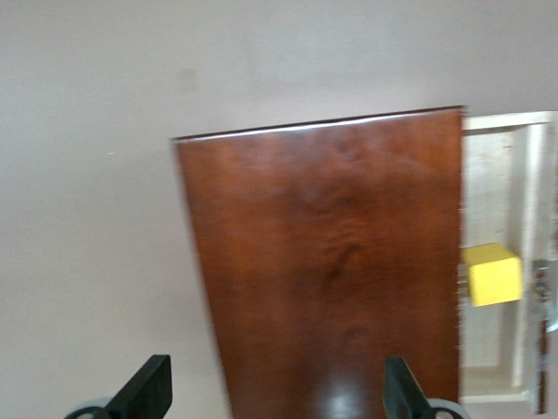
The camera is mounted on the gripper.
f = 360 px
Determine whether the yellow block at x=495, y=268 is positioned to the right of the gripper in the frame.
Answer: yes
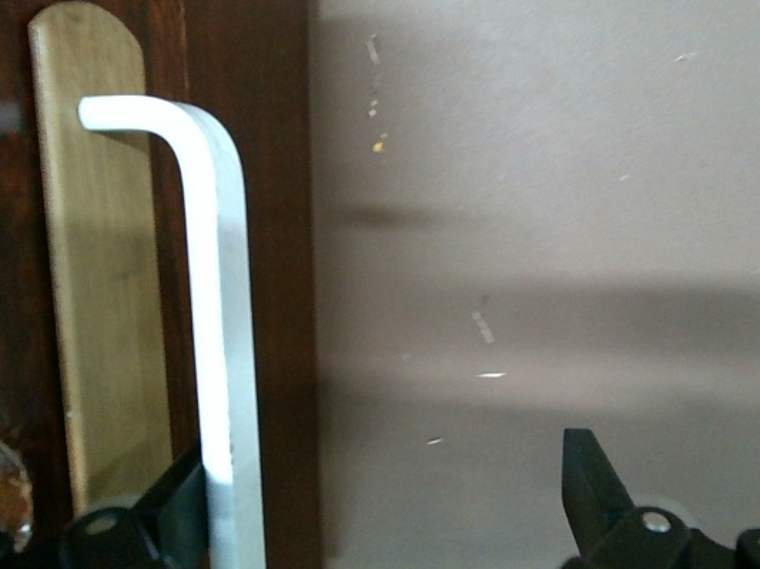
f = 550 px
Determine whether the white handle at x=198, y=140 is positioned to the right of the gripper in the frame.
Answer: no
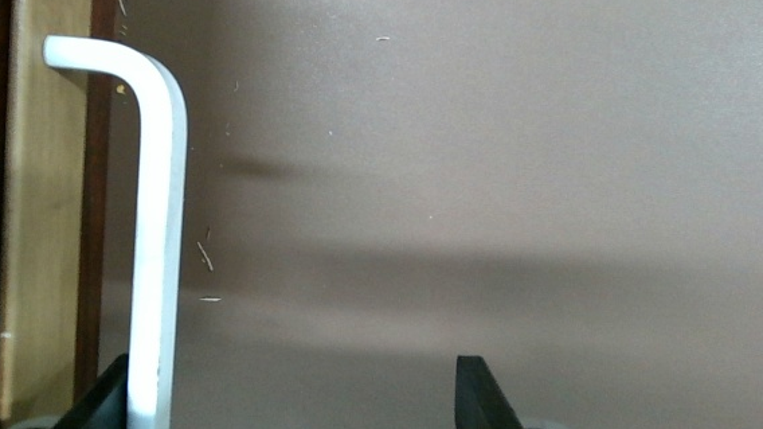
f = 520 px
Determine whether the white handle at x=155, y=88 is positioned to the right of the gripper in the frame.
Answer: no
